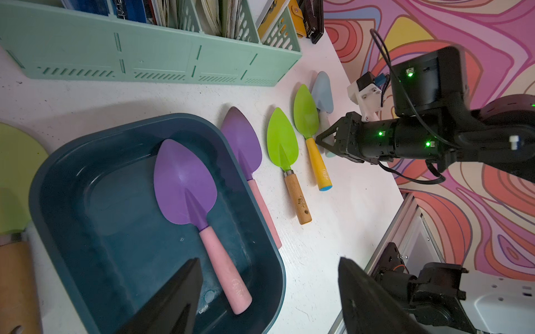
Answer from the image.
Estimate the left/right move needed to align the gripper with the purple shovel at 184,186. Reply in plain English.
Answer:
Laterally, the purple shovel at 184,186 lies away from the gripper tips by 4.3 in to the left.
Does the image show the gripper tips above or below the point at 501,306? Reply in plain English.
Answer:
The gripper tips appear above the point at 501,306 in the image.
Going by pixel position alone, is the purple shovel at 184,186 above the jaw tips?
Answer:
Yes.
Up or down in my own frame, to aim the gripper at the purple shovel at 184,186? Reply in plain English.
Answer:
To aim directly at the purple shovel at 184,186, the end effector must shift, in its own frame, down.
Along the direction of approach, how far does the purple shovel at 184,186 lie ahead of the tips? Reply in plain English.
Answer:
Counting only the direction the gripper points, the purple shovel at 184,186 is ahead of the jaw tips by 5.6 in.
